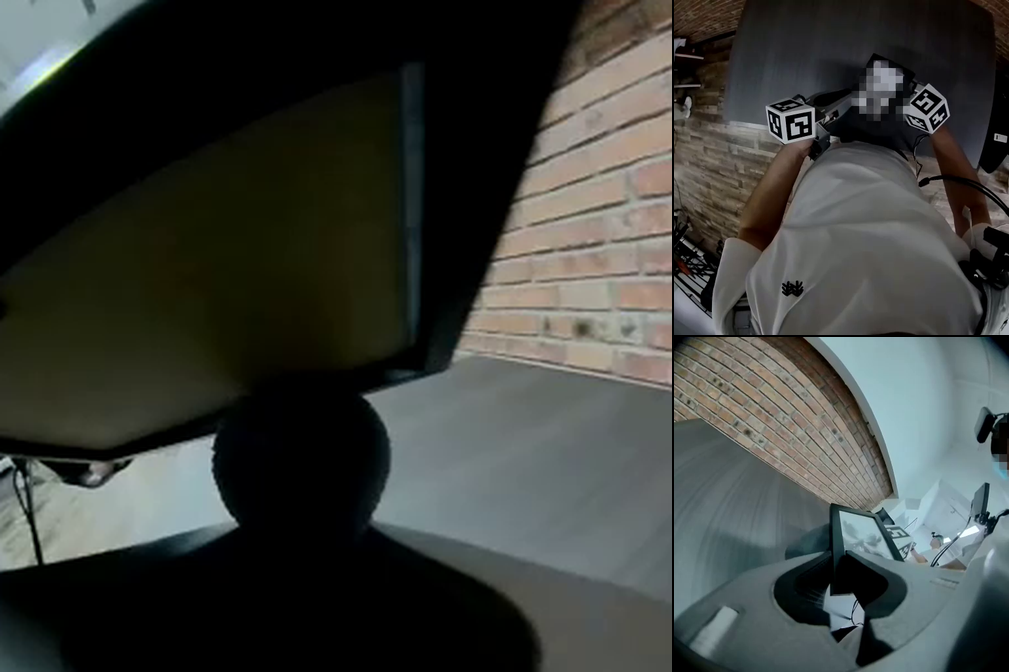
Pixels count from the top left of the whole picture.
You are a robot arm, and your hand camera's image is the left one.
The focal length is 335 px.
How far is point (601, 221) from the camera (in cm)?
45.2
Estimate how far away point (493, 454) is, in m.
0.414
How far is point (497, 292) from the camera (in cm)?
76.7
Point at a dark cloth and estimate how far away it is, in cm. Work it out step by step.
Pixel: (301, 450)
Edges: (276, 535), (326, 385)
Apparent size = sqrt((326 - 276)^2 + (535 - 385)^2) = 158 px
True size: about 3.7 cm
Distance = focal length * true size / apparent size = 335 * 3.7 / 158 = 7.8 cm
